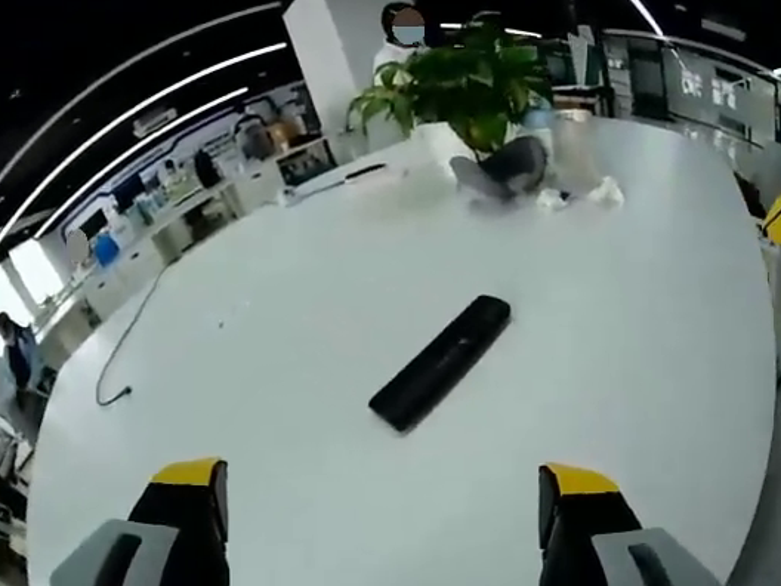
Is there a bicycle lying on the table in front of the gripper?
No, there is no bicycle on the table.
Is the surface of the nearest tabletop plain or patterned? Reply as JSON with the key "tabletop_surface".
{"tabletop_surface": "plain"}
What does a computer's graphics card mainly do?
It mainly processes and produces the images shown on the screen.
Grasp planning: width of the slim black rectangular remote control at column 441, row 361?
About 1.6 inches
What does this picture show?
A gripper's two jaws reach over a white table in an office, with a long black object lying in the middle and a leafy green plant at the far side.
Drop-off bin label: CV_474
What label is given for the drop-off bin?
The drop-off bin's label is CV_474.
